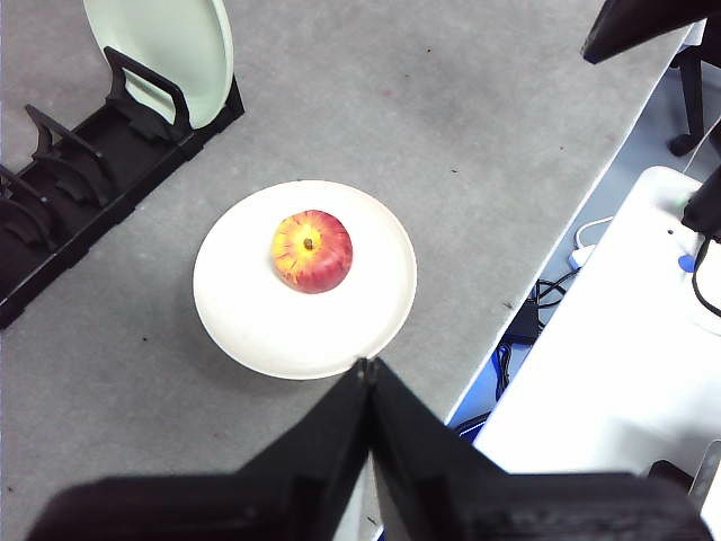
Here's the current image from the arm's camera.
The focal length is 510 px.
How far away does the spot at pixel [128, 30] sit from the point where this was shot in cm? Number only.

53.8

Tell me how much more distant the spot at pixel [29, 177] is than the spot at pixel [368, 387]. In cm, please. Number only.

41.0

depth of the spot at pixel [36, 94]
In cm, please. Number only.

59.4

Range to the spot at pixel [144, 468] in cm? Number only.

40.9

